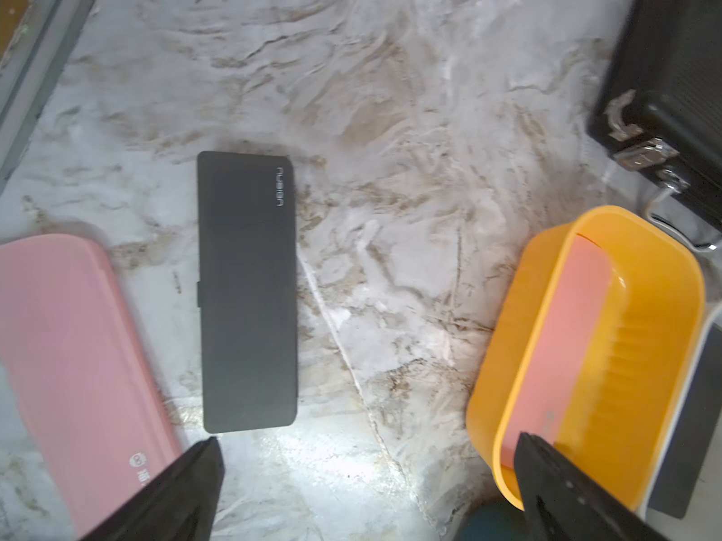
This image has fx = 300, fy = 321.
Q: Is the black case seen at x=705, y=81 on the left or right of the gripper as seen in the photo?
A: Right
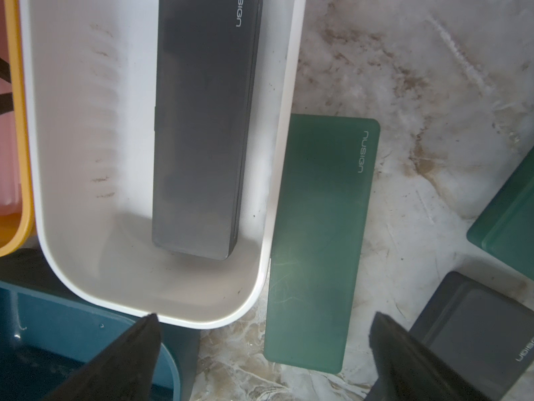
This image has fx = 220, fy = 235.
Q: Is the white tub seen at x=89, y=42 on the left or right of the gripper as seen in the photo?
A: Left
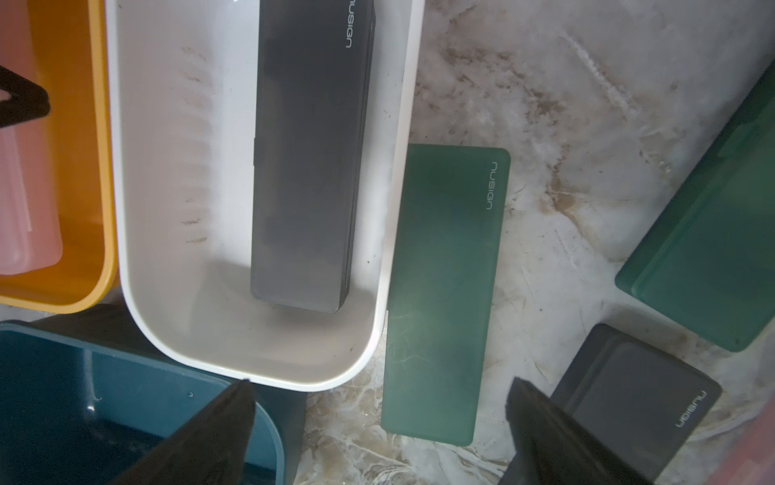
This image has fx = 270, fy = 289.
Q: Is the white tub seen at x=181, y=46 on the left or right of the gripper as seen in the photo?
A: Left
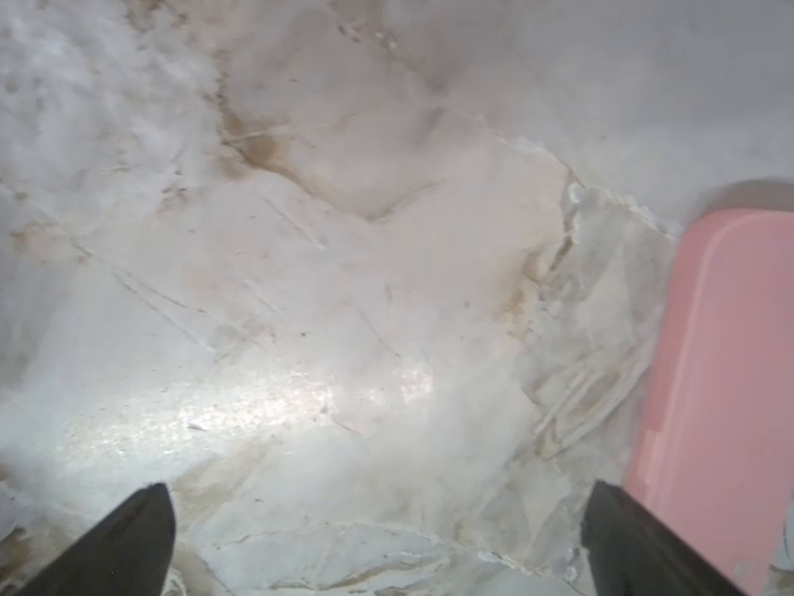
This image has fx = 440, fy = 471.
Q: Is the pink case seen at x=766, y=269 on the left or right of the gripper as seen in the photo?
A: Right
